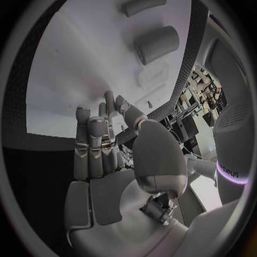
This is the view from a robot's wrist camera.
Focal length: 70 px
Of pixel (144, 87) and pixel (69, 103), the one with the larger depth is pixel (144, 87).
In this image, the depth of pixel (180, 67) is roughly fifteen centimetres.
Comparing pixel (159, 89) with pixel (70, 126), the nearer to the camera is pixel (70, 126).
